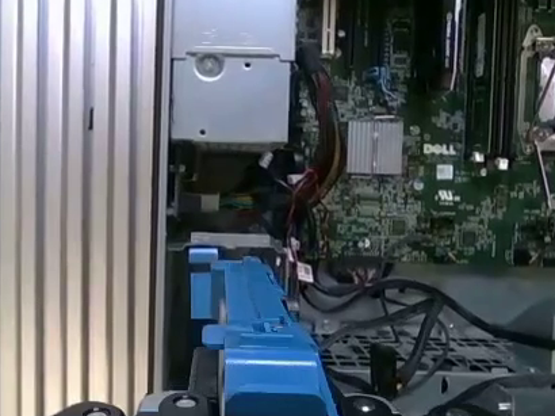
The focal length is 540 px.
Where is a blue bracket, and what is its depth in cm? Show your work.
Pixel: (274, 381)
Opposite edges: (222, 388), (321, 367)
Apparent size = sqrt((321 - 222)^2 + (388 - 367)^2) = 101 px
Actual size ≈ 2.0 cm
Distance = focal length * actual size / apparent size = 540 * 2.0 / 101 = 10.7 cm
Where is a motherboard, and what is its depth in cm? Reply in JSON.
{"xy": [466, 102], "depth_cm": 43.2}
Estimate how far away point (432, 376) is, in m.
0.36
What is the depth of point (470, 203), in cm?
43.8
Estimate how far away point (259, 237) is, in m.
0.30
